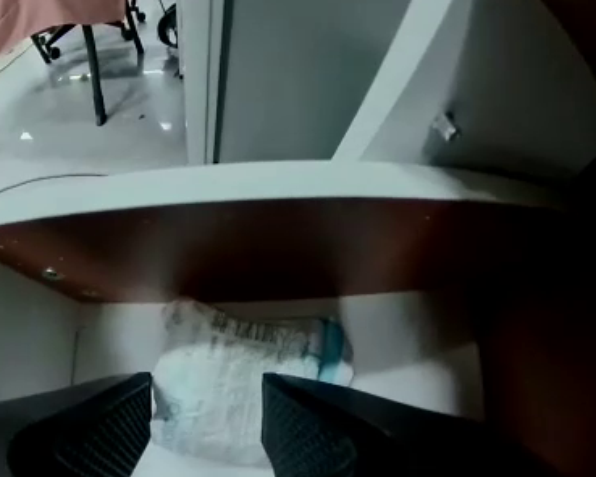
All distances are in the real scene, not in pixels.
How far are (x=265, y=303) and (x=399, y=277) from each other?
0.244 ft

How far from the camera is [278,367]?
0.364 ft

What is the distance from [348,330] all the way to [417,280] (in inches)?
1.94

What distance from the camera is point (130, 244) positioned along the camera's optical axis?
62 mm

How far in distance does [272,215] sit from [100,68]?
1.215 metres

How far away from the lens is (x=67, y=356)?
9.5cm

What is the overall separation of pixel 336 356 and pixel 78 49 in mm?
1609

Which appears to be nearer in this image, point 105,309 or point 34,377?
point 34,377

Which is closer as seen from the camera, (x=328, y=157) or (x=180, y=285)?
(x=180, y=285)

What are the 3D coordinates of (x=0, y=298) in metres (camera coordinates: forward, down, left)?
(0.053, 0.026, 0.127)

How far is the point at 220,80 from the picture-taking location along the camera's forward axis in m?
0.347

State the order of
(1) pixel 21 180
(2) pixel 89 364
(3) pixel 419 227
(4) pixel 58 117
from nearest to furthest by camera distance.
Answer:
(3) pixel 419 227
(2) pixel 89 364
(1) pixel 21 180
(4) pixel 58 117

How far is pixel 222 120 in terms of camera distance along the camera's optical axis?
16.42 inches

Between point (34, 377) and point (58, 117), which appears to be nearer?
point (34, 377)

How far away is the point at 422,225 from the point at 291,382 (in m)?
0.069

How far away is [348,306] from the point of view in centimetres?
15.4

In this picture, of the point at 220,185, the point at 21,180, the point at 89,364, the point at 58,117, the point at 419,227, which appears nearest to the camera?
the point at 220,185

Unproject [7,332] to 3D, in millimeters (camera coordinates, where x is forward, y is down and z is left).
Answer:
(54, 44, 128)

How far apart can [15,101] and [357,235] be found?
1267mm

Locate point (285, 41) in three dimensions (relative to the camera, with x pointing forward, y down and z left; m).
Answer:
(0.323, -0.295, -0.001)

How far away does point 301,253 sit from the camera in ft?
0.281

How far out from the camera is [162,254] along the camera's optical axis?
0.235 ft

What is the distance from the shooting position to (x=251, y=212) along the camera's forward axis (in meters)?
0.060
